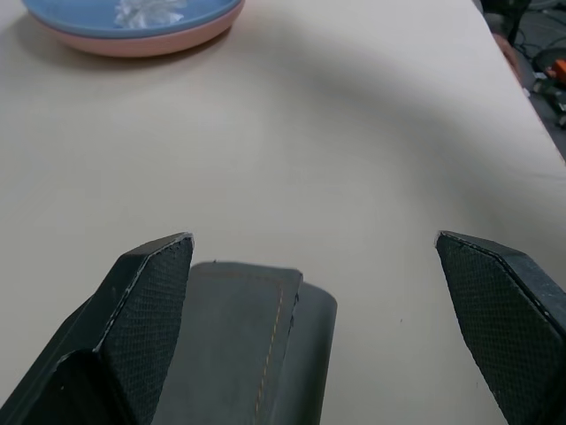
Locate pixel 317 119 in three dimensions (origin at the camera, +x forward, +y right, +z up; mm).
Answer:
(240, 24, 67)

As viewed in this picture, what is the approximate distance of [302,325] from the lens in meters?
0.12

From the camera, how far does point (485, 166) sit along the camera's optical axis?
216mm

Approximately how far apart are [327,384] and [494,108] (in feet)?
0.77

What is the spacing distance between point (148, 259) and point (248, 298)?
5.9 centimetres

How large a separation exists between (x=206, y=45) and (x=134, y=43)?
6.1cm

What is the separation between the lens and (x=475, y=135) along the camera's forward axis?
9.28 inches

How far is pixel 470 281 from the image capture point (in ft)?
0.27

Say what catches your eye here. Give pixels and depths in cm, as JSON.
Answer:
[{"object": "salmon pink plate", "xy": [133, 42], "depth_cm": 26.1}, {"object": "grey case", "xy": [243, 346], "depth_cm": 11.5}]

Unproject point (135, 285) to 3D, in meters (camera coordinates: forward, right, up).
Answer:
(0.066, -0.028, -0.013)

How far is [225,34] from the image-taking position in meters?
0.31

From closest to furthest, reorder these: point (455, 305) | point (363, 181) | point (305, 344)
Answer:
point (455, 305), point (305, 344), point (363, 181)

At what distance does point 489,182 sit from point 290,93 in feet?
0.48

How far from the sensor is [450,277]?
93 millimetres

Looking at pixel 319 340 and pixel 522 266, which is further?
pixel 319 340

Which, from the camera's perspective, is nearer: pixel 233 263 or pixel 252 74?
pixel 233 263

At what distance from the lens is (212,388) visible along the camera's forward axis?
10.8 cm

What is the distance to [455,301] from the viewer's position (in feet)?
0.30
